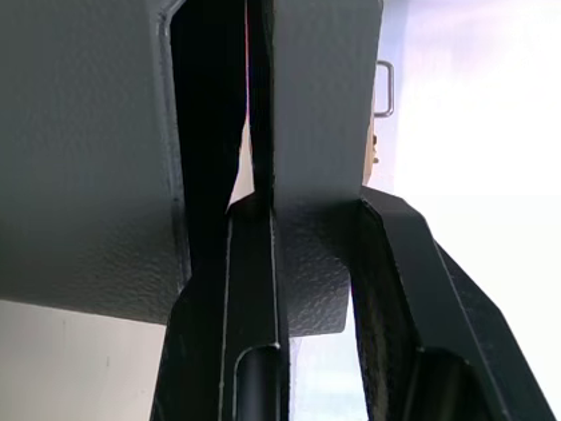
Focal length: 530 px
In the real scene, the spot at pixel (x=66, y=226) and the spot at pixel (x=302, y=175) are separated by 4.3 centimetres, point to point.
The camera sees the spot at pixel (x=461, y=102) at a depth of 86.2 centimetres.
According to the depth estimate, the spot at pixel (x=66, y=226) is 9.0 centimetres from the camera.
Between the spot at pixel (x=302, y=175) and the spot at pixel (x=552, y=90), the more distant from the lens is the spot at pixel (x=552, y=90).
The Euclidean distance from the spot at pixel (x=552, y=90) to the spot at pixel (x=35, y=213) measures 92.0 centimetres.
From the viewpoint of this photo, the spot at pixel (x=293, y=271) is 9.7 centimetres away.
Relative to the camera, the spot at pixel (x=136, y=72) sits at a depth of 7.2 centimetres.
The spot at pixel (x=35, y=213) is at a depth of 9.0 centimetres.
